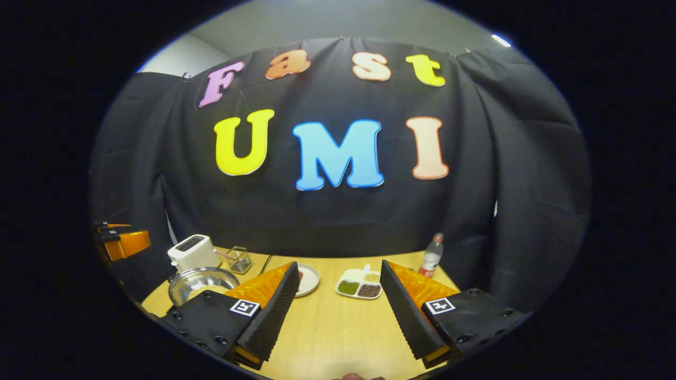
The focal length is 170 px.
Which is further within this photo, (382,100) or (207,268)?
(382,100)

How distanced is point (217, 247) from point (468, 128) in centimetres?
142.9

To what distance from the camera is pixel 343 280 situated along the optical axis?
0.541 m

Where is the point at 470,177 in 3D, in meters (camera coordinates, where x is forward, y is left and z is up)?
(0.605, -0.602, 0.089)

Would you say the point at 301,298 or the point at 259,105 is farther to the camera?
the point at 259,105

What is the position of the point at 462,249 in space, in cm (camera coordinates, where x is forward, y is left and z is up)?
(64.1, -61.7, -31.8)

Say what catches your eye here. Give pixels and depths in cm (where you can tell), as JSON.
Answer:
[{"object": "plate", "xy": [307, 279], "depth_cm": 54.9}, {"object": "bottle", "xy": [431, 256], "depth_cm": 44.2}, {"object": "toaster", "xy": [192, 252]}, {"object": "pot", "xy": [201, 282]}]

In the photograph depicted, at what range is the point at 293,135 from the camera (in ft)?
2.079

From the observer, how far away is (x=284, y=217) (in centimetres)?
69.6

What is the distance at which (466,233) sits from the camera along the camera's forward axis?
2.079 feet

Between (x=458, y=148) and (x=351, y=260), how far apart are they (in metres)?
0.757

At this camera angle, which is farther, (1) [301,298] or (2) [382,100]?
(2) [382,100]

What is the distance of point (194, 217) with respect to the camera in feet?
2.024

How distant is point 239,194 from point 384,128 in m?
0.707

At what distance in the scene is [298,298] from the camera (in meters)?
0.457

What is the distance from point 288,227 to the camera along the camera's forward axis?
2.310 ft

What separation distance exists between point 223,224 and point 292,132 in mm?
591

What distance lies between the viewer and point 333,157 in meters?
0.647
